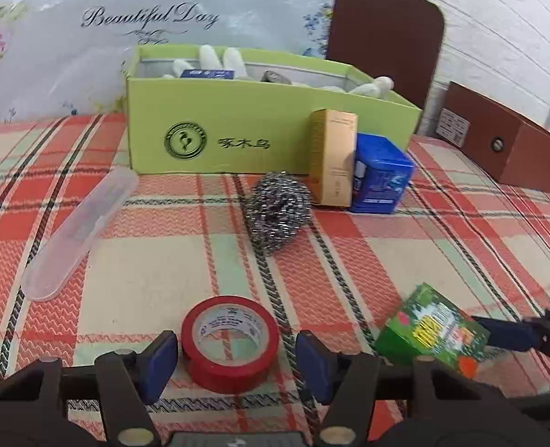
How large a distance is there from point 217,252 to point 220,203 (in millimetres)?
55

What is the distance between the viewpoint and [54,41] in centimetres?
32.7

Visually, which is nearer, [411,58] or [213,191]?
[213,191]

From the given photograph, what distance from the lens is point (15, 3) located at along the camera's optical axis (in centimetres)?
27.2

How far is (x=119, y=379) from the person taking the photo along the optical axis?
0.076m

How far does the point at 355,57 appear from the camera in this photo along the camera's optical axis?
0.463m

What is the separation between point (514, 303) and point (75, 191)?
39.2cm

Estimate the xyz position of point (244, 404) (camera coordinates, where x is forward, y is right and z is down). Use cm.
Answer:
(14.1, -1.3, 8.3)

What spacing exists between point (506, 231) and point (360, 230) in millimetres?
228

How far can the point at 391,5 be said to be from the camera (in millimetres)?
423

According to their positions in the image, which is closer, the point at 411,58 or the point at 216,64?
the point at 216,64

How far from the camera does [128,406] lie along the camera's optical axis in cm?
6.4

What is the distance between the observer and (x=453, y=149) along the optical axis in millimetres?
527

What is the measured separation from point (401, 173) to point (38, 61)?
45.2cm

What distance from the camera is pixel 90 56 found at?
1.179 ft

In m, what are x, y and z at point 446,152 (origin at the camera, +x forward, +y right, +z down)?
(0.497, 0.278, -0.118)

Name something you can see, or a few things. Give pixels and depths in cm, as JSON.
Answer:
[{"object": "plaid-clothed counter", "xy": [448, 237], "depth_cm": 30.7}, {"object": "light green open cardboard box", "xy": [241, 126], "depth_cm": 28.1}]
